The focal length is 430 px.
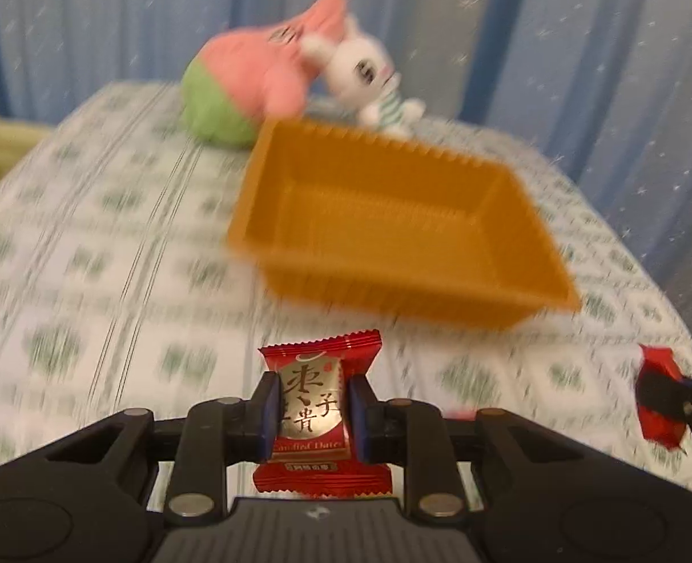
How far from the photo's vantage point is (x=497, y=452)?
0.256 ft

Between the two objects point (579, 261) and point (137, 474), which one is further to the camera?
point (579, 261)

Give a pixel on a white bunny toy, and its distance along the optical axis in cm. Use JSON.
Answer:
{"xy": [369, 72], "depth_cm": 46.6}

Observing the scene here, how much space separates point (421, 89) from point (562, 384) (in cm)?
57.7

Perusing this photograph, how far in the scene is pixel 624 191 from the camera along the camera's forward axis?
810mm

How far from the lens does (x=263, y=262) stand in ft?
0.844

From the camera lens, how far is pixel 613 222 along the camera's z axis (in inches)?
33.87

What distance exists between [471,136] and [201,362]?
1.957 feet

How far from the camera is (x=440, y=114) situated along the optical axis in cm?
72.0

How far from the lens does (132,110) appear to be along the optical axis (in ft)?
1.693

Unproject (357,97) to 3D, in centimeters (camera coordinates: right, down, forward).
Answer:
(1.5, -21.9, 47.6)

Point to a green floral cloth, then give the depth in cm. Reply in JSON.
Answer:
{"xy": [72, 290], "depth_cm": 27.8}

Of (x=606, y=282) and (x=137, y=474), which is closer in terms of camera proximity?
(x=137, y=474)

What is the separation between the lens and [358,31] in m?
0.491

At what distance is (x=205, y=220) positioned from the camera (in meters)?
0.368

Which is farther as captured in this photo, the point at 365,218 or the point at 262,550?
the point at 365,218

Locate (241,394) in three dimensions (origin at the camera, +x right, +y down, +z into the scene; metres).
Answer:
(-0.066, 0.071, 0.257)

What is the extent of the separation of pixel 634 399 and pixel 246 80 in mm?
502

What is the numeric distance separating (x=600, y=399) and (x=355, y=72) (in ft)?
1.402

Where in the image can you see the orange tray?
(266,215)
